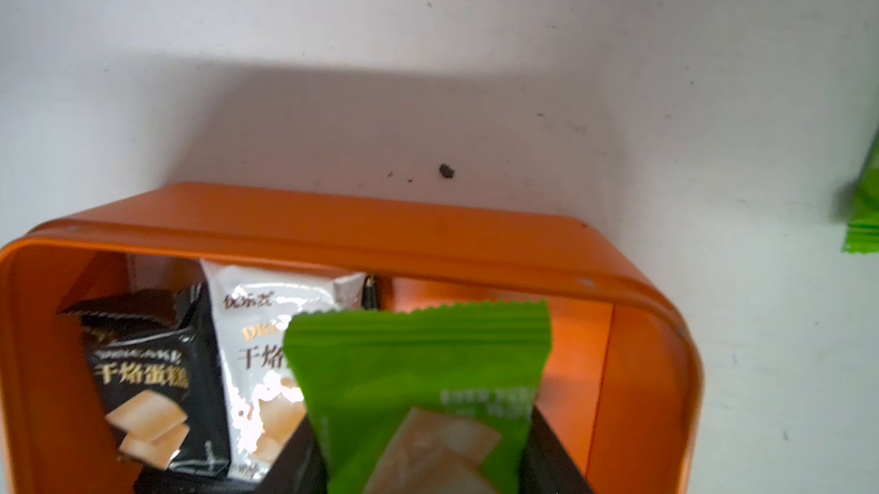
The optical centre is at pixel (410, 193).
Tell me the coordinates of the black packet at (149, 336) in the camera's frame of reference, where the axes are x right, y down, z forward, in inches.
(-3.4, 1.7, 5.1)
